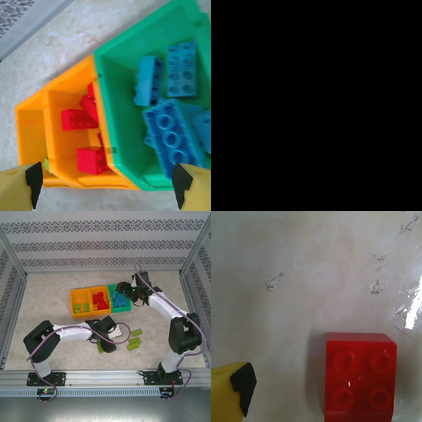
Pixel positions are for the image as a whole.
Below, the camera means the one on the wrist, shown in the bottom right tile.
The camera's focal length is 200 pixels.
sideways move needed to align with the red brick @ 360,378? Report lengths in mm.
right: 9 millimeters

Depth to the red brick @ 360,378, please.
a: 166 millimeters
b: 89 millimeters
b: 89 millimeters

